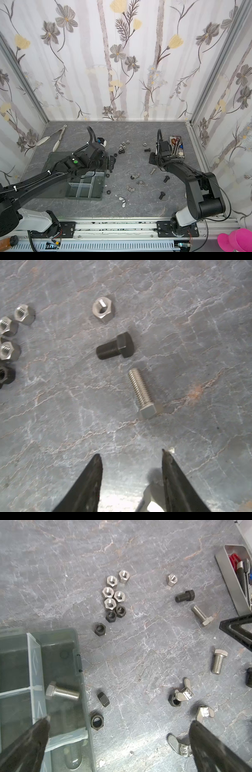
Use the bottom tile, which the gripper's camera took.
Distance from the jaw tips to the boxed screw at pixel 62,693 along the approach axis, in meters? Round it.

0.11 meters

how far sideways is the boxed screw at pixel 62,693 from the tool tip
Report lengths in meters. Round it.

left 0.09 meters

